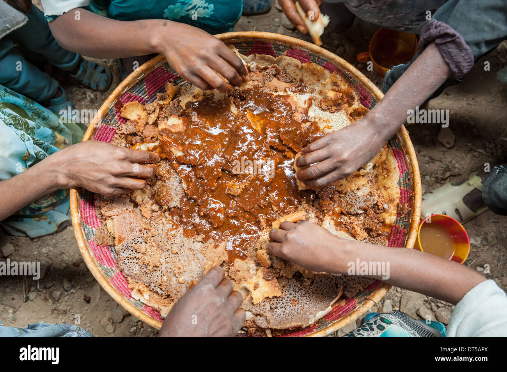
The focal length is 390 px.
<question>What does the orange plastic cup @ column 389, row 50 measure lengthwise?</question>
<answer>I'd guess 12.5 centimeters.</answer>
<question>Teleop here, how wide is the red and yellow bowl so I can set the jaws?</question>
<answer>9.6 centimeters wide.</answer>
<question>Looking at the picture, what's the actual width of the woven basket tray?</question>
<answer>Around 48.0 centimeters across.</answer>
